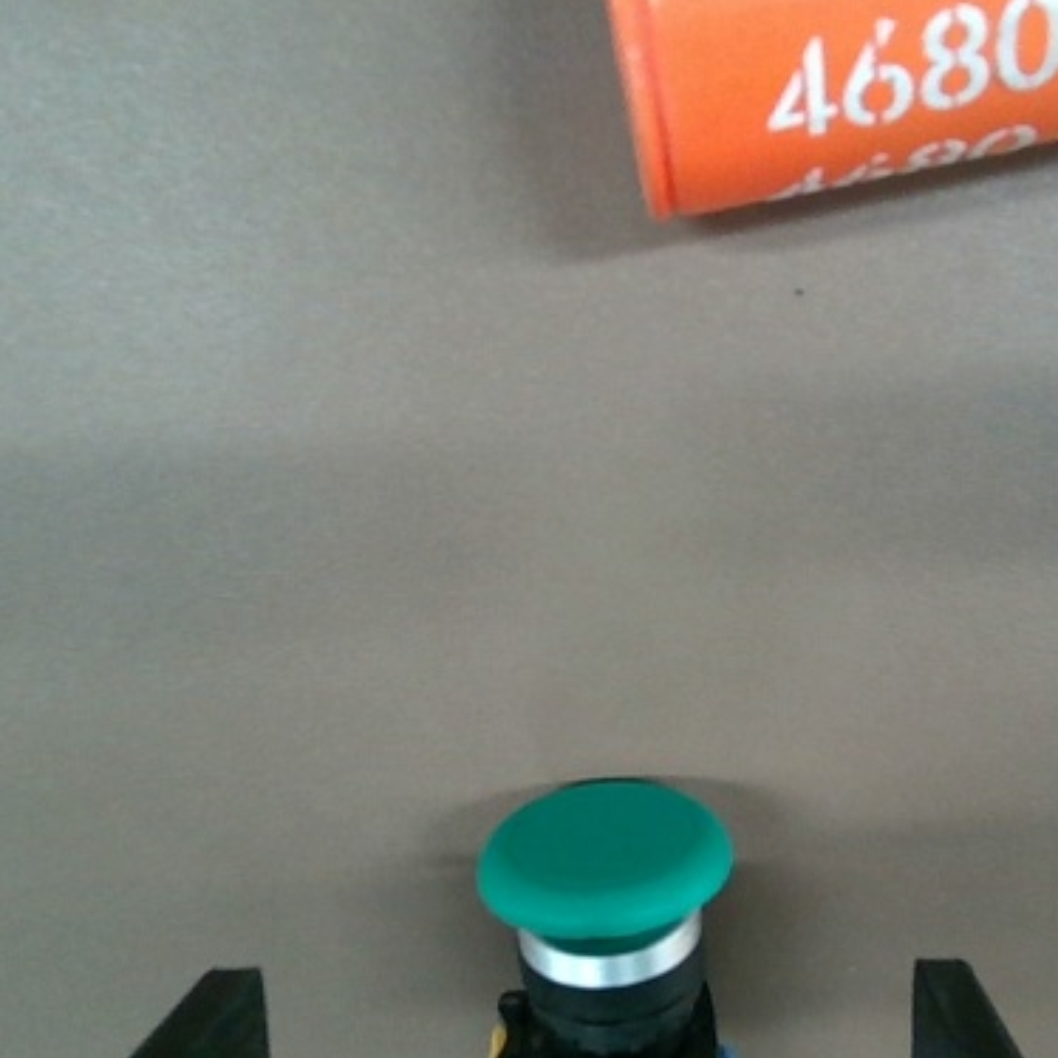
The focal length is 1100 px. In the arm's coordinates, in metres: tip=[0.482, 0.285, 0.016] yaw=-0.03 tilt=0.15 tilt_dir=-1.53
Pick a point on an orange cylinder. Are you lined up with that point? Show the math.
Orange cylinder: at (816, 38)
Where the gripper would land: (596, 989)
Offset right in the picture ≈ 0.030 m
Offset up in the picture ≈ 0.129 m
Picture right, in the arm's axes = (cos(yaw), sin(yaw)) = (cos(-0.03), sin(-0.03)) = (1.000, -0.030)
Picture up, in the arm's axes = (-sin(yaw), cos(yaw)) = (0.030, 1.000)
Move = offset right · picture right + offset up · picture up = 0.030 · (1.000, -0.030) + 0.129 · (0.030, 1.000) = (0.034, 0.128) m
Goal = tip + move = (0.482, 0.285) + (0.034, 0.128) = (0.516, 0.413) m
Length of the move = √(0.034² + 0.128²) = 0.132 m
Lined up (within 0.02 m)? 0.132 ≥ 0.02, so no
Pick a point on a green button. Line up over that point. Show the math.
Green button: at (609, 858)
Where the gripper would land: (596, 989)
Offset right in the picture ≈ 0.002 m
Offset up in the picture ≈ 0.018 m
Picture right, in the arm's axes = (cos(yaw), sin(yaw)) = (cos(-0.03), sin(-0.03)) = (1.000, -0.030)
Picture up, in the arm's axes = (-sin(yaw), cos(yaw)) = (0.030, 1.000)
Move = offset right · picture right + offset up · picture up = 0.002 · (1.000, -0.030) + 0.018 · (0.030, 1.000) = (0.003, 0.018) m
Goal = tip + move = (0.482, 0.285) + (0.003, 0.018) = (0.485, 0.303) m
Length of the move = √(0.003² + 0.018²) = 0.018 m
Lined up to begin with (within 0.02 m)? 0.018 < 0.02, so yes
